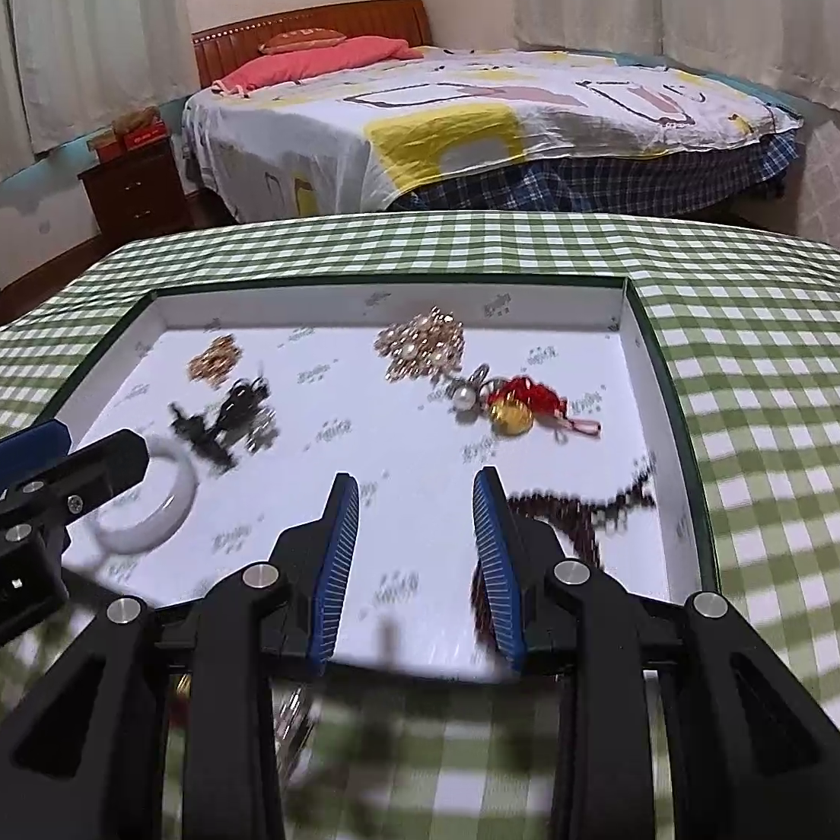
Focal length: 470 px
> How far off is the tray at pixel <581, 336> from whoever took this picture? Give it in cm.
26.4 cm
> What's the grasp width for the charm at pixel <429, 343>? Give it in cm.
4.4 cm
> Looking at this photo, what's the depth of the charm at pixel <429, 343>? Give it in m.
0.261 m
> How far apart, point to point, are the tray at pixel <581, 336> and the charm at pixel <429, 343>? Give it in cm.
9.0 cm
